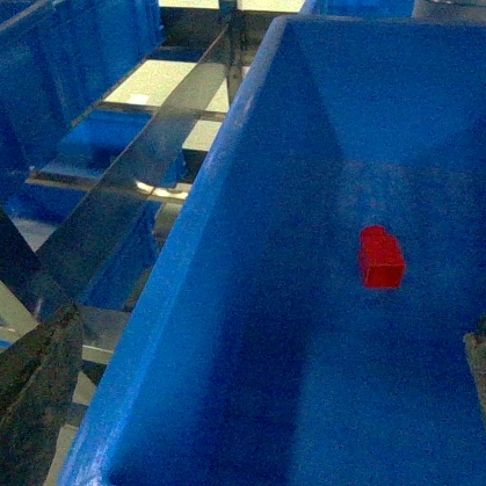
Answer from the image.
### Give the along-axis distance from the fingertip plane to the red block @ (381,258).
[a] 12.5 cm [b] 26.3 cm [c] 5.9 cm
b

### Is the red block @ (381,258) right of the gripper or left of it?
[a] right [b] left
a

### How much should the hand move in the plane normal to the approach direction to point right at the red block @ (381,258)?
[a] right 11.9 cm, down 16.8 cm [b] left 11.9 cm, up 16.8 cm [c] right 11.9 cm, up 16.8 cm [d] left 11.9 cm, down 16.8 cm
a

